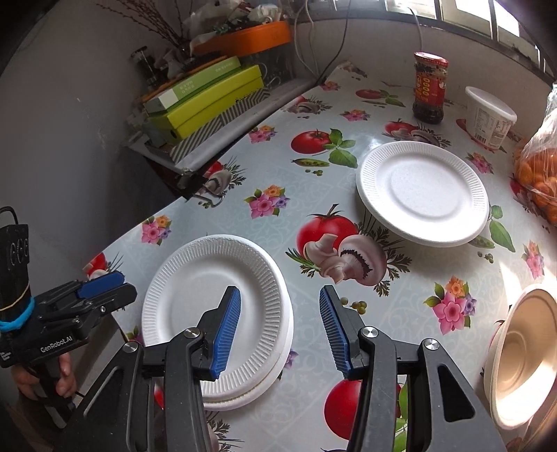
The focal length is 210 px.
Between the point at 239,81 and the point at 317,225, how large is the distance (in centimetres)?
43.3

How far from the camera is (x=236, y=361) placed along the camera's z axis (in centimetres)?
17.4

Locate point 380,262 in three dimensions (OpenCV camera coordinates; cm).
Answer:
(10.0, 2.6, 19.1)

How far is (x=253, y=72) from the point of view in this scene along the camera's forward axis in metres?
0.43

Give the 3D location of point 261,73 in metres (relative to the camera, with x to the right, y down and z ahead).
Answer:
(-0.045, -0.461, 0.475)

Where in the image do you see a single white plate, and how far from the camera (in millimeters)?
(421,191), 213 millimeters

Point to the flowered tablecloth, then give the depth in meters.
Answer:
(279, 167), 0.306 meters

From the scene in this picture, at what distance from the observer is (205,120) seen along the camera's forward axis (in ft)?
1.36

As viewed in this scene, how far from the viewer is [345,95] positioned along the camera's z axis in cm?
40.3

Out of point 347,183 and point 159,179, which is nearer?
point 347,183

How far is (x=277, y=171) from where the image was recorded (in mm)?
302

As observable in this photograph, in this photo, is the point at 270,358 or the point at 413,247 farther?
the point at 413,247

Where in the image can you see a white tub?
[489,118]

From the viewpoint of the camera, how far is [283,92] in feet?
1.65

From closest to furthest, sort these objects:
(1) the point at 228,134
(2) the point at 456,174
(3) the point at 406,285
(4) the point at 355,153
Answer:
(3) the point at 406,285, (2) the point at 456,174, (4) the point at 355,153, (1) the point at 228,134

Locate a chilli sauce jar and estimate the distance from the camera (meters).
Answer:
(430, 87), 0.230 meters

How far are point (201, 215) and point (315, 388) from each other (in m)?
0.26

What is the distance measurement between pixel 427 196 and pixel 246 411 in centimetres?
30.0

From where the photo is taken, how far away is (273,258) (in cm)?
22.6

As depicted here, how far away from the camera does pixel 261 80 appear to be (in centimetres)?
46.5

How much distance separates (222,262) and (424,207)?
0.789 feet
